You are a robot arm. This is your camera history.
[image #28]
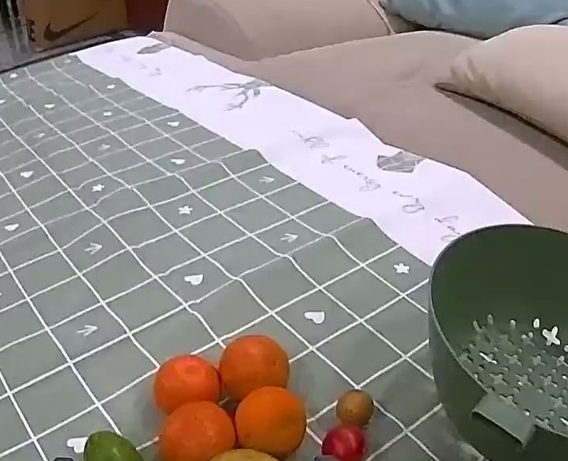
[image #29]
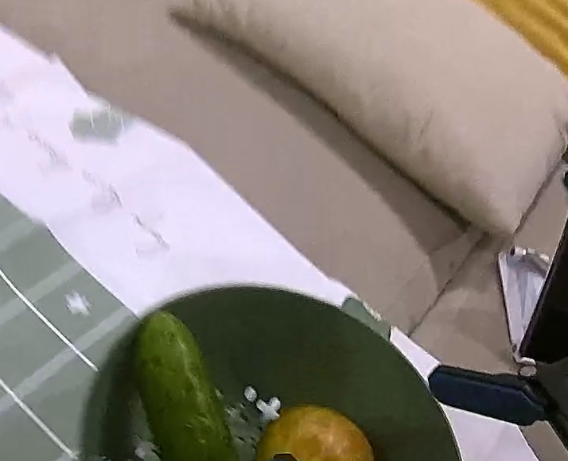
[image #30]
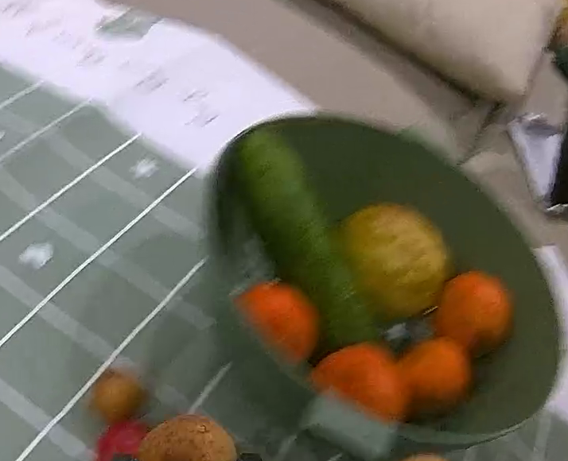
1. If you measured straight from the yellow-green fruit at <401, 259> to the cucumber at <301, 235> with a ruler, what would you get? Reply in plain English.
That's roughly 63 millimetres.
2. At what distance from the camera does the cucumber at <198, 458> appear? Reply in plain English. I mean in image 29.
About 256 millimetres.
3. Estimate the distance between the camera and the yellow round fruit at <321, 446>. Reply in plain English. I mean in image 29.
It's roughly 286 millimetres from the lens.
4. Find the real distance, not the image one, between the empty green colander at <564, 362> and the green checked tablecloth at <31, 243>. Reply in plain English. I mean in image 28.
That's roughly 478 millimetres.
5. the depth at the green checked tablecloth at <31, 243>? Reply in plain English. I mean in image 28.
Close to 525 millimetres.
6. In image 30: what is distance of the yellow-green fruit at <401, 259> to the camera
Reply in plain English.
The depth is 314 millimetres.
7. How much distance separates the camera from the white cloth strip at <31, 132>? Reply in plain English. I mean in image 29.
Roughly 458 millimetres from the viewpoint.
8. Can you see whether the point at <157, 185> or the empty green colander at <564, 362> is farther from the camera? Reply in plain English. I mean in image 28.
The point at <157, 185> is farther.
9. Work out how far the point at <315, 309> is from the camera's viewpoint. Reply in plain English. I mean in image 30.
283 millimetres from the camera.
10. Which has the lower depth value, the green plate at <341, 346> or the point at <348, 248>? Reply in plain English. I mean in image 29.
The green plate at <341, 346> is nearer the lens.
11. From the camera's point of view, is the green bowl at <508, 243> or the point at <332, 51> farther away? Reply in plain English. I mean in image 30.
the point at <332, 51>
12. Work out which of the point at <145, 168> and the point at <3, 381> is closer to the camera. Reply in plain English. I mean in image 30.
The nearer one is the point at <3, 381>.
